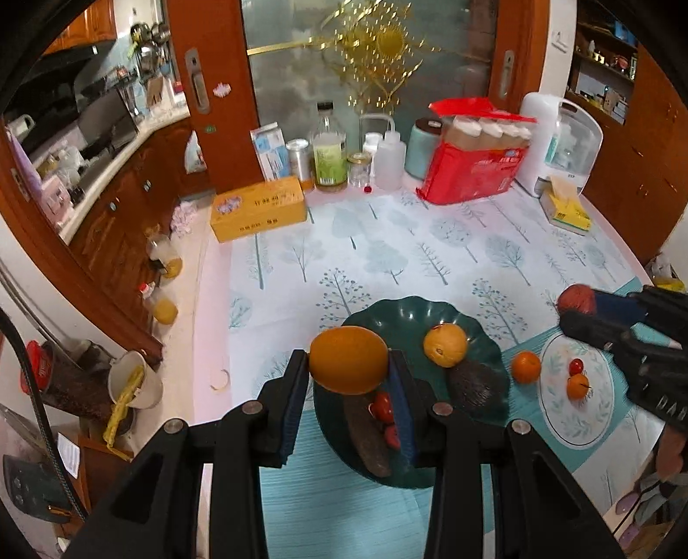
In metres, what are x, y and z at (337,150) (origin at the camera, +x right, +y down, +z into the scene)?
(-0.013, -0.250, 0.476)

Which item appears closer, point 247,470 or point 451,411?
point 247,470

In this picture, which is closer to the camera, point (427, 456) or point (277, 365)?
point (427, 456)

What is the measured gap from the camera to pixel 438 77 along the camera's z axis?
49.1cm

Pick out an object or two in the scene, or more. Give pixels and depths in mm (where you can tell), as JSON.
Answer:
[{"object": "white patterned plate", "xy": [577, 419]}, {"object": "dark green plate", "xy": [388, 307], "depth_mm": 347}, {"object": "small orange fruit", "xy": [578, 386]}, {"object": "long brownish fruit", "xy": [367, 435], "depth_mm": 235}, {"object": "dark rough-skinned fruit", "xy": [475, 381], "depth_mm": 246}, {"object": "small tangerine", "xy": [526, 367], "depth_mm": 273}]

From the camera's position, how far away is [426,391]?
0.09 meters

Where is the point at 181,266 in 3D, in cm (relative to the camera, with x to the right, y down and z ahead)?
(-99.0, -8.6, 141.3)

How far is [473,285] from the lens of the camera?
0.40 m

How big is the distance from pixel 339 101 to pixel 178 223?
5.160 feet

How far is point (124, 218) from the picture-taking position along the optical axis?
101.6 cm

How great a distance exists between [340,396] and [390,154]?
45.3 cm

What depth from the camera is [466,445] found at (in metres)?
0.06

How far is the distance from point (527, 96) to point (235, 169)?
758mm

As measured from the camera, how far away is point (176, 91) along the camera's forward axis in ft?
4.73

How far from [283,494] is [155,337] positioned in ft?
4.25

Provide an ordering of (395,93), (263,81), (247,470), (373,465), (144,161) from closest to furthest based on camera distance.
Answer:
1. (247,470)
2. (373,465)
3. (263,81)
4. (395,93)
5. (144,161)

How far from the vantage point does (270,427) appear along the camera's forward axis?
0.236ft

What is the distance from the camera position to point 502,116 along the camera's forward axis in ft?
1.29
